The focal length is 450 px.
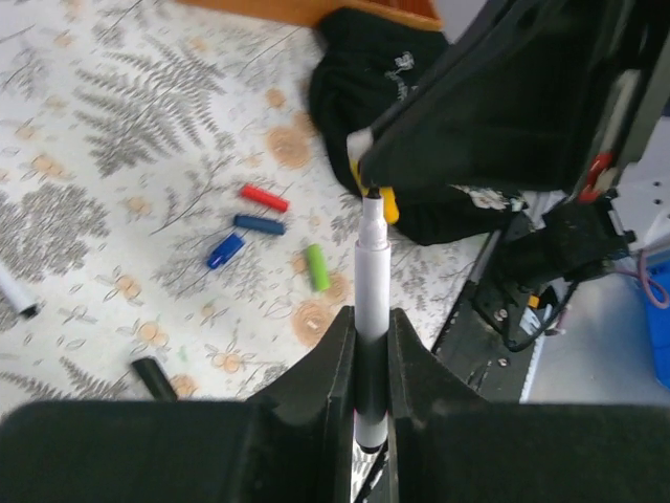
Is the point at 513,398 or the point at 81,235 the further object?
the point at 513,398

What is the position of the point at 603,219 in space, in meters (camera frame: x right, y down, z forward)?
(0.271, -0.032, 0.428)

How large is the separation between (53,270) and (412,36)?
464 millimetres

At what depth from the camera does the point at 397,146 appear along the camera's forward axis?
17.0 cm

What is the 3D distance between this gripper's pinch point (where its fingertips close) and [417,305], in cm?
31.1

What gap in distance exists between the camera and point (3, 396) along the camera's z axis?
26.3 cm

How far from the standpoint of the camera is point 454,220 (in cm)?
49.2

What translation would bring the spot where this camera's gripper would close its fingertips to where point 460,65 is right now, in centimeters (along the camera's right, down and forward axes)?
(3.3, -8.9, 1.3)

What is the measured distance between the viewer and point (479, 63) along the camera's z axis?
6.02 inches

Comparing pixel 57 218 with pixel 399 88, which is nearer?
pixel 57 218

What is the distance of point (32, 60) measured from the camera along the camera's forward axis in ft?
1.124

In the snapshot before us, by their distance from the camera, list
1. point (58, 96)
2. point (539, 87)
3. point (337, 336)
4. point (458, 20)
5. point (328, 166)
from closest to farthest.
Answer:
point (337, 336) → point (539, 87) → point (58, 96) → point (328, 166) → point (458, 20)

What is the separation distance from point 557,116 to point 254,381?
0.268 metres

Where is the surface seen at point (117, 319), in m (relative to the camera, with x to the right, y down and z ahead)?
(-0.140, 0.044, 0.306)

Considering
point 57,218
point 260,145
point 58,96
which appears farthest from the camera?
point 260,145

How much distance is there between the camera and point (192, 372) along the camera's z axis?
31.7cm

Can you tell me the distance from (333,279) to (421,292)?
10.4 centimetres

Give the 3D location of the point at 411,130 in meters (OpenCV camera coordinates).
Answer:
(0.029, -0.045, 0.166)

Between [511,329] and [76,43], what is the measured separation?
1.596 ft

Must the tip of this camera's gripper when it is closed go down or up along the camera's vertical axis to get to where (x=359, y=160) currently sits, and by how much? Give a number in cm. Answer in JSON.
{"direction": "up", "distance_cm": 5.6}

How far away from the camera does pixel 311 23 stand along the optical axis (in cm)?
51.4

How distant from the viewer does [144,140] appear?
1.192 ft

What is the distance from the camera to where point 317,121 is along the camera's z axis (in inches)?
18.02

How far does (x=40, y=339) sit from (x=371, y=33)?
0.425 m

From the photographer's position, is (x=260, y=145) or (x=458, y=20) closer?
(x=260, y=145)

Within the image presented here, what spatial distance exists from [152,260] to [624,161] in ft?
0.971

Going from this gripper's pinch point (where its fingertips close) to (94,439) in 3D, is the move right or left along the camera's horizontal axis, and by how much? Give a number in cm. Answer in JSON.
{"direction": "left", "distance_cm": 2.9}
